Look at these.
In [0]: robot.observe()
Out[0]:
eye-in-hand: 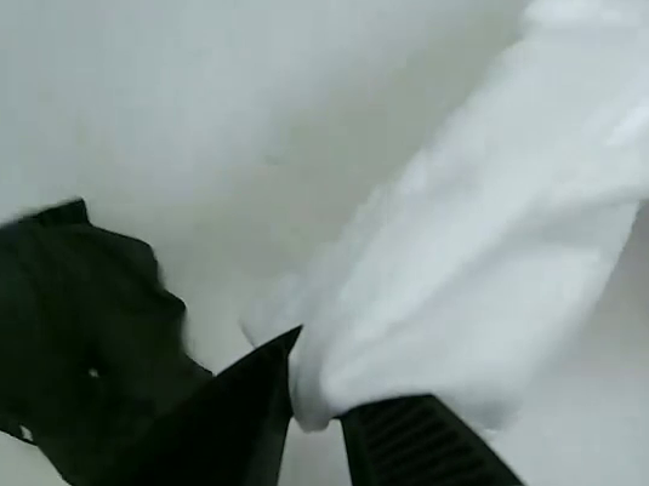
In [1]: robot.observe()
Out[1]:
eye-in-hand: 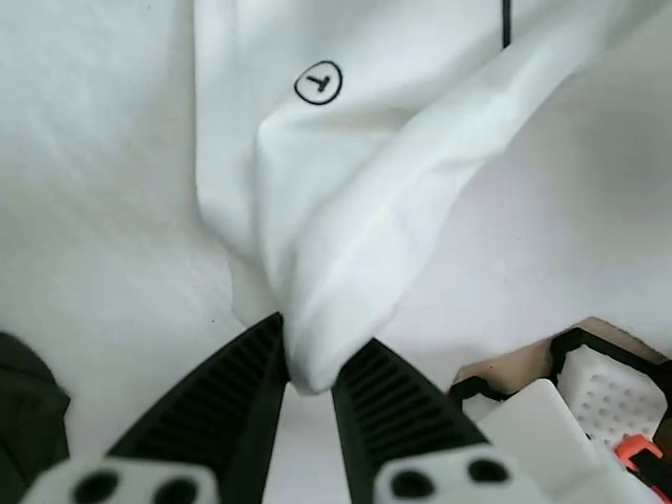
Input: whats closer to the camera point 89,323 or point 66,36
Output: point 66,36
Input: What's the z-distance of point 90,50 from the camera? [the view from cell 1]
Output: about 15.1cm
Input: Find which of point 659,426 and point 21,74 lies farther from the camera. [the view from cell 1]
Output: point 659,426
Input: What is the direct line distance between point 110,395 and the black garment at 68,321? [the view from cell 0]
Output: about 4.5cm
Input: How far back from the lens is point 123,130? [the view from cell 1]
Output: about 16.4cm
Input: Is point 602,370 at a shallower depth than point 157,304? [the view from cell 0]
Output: yep
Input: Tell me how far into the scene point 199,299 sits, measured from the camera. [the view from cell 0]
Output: about 32.3cm
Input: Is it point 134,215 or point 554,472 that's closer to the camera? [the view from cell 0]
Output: point 554,472
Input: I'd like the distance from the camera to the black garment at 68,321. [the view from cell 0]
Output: about 29.2cm
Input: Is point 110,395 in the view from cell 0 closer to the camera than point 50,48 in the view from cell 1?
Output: nope
